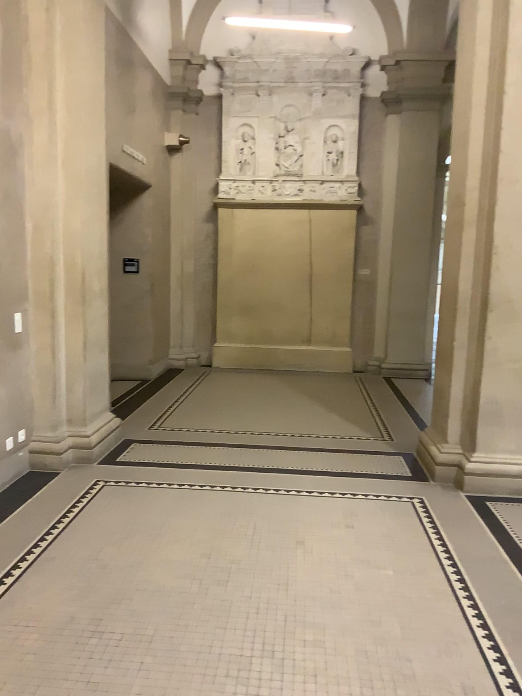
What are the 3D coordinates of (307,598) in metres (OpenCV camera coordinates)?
(0.23, 1.27, 2.84)

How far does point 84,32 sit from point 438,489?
4457 mm

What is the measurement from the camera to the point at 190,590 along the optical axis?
2879 millimetres

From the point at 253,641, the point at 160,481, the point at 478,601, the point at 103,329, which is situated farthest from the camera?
the point at 103,329

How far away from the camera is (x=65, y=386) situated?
4703mm

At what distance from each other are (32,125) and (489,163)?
331cm

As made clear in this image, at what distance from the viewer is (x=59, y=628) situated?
2.55 meters

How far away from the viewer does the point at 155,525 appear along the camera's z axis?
11.7 feet

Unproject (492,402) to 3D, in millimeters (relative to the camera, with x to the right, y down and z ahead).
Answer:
(1709, 457, 4254)

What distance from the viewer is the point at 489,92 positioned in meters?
4.05

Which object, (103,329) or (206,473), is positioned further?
(103,329)

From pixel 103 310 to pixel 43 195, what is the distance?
3.32ft

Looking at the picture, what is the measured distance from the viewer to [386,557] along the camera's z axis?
3262 mm

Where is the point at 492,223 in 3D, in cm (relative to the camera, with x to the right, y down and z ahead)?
(169, -85, 420)

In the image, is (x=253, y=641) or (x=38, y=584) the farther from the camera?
(x=38, y=584)

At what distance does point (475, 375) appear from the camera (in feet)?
14.1

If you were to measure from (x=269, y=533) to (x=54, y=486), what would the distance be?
5.33ft

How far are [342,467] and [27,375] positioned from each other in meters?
2.61

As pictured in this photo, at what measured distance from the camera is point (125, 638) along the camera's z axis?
2498mm

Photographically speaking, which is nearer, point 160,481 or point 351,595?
point 351,595

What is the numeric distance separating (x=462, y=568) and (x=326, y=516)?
924 millimetres

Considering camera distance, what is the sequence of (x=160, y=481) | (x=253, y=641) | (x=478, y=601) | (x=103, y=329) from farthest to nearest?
(x=103, y=329), (x=160, y=481), (x=478, y=601), (x=253, y=641)

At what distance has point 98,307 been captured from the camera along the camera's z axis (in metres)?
4.77
